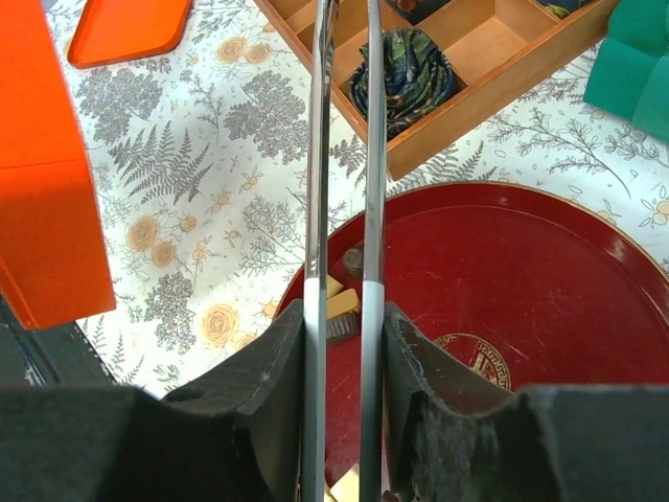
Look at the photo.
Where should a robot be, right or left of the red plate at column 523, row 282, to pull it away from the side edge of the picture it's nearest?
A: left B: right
A
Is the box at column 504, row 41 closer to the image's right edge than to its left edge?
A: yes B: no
A
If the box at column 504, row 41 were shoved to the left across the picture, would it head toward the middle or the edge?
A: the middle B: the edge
A
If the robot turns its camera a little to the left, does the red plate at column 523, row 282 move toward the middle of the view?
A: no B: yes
A
